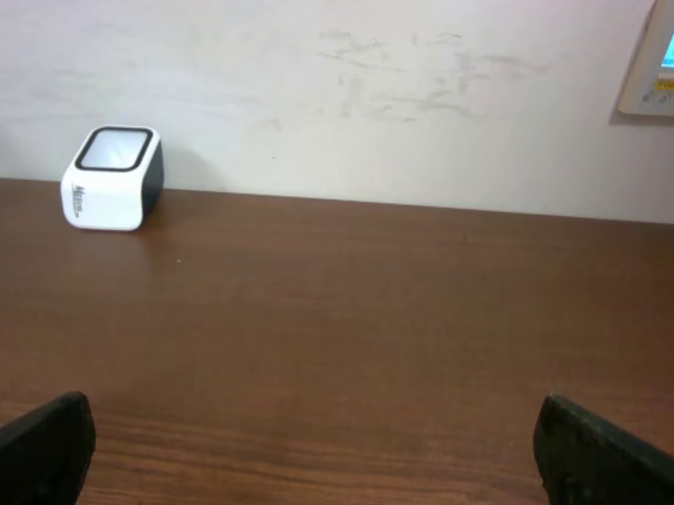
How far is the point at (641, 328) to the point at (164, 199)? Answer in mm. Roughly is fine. 547 millimetres
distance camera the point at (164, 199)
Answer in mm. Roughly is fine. 592 millimetres
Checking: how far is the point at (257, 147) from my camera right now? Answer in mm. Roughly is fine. 599 millimetres
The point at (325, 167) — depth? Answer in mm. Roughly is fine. 612 millimetres
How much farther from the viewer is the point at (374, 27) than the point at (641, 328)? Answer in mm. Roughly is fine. 104 millimetres
